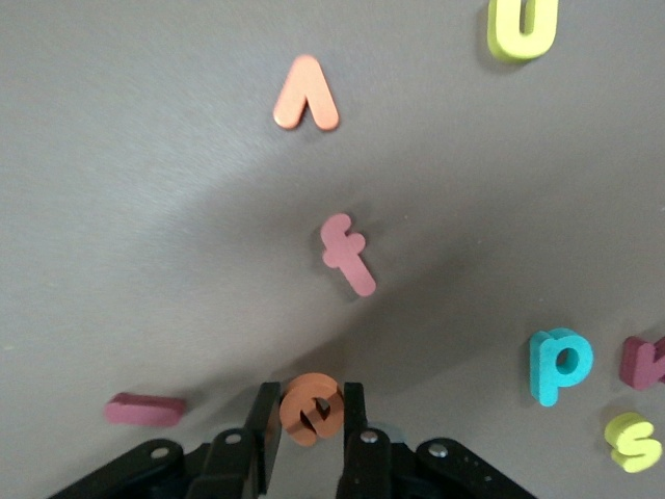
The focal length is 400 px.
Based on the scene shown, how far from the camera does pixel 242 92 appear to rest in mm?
145

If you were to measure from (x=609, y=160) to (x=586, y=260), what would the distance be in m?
0.042

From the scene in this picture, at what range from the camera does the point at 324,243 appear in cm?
15.7

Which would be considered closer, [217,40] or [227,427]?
[217,40]

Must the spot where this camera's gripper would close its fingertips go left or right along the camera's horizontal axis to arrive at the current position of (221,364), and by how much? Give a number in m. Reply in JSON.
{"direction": "left", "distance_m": 0.035}

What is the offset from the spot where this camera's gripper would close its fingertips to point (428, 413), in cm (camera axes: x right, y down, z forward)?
(5.0, 0.7, 0.9)

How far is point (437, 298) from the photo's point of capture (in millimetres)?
165

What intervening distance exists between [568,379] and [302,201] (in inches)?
5.30

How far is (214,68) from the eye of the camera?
0.143 meters

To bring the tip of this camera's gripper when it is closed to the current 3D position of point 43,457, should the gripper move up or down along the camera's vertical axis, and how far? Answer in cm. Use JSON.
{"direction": "down", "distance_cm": 1.9}

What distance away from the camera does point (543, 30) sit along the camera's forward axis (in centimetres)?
14.6

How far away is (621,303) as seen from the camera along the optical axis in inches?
6.85

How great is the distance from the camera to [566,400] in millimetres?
180

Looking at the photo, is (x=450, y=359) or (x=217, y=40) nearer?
(x=217, y=40)

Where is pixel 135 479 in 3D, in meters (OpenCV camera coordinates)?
(-0.049, 0.055, 0.098)

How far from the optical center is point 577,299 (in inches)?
6.76

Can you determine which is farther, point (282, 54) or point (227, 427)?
point (227, 427)

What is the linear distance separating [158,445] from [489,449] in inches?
5.57

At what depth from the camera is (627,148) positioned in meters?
0.163

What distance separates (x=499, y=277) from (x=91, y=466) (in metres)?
0.184

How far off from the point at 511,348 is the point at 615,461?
7.8cm

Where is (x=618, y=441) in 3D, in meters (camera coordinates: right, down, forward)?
(0.126, 0.083, 0.178)

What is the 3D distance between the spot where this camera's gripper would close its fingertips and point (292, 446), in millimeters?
21

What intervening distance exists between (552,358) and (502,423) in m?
0.038

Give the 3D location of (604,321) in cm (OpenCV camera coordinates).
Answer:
(11.8, 3.0, 17.5)
